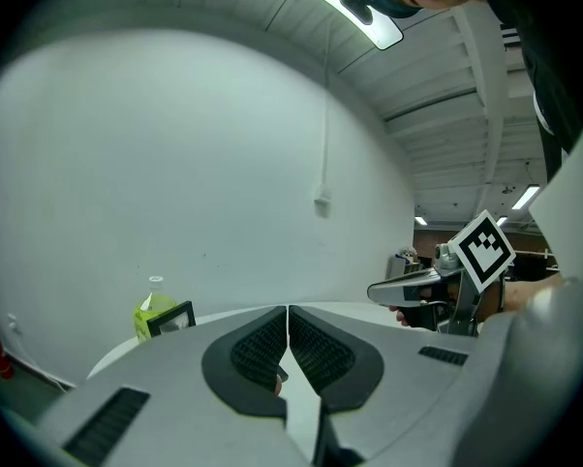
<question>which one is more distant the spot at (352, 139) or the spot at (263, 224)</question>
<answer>That would be the spot at (352, 139).</answer>
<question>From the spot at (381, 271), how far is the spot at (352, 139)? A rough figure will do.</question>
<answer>Close to 119 cm.</answer>
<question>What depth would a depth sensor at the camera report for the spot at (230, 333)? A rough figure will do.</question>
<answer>The spot at (230, 333) sits about 6 cm away.</answer>
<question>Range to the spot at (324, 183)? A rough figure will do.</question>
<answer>That's 82 cm.</answer>
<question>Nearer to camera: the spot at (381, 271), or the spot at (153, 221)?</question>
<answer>The nearer one is the spot at (153, 221).</answer>
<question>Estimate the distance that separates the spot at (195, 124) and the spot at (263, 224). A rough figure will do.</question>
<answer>Estimated: 53 cm.</answer>
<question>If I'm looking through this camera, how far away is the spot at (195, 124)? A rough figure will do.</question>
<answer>Somewhere near 46 cm.</answer>
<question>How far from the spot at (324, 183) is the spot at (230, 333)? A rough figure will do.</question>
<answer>It comes to 87 cm.</answer>
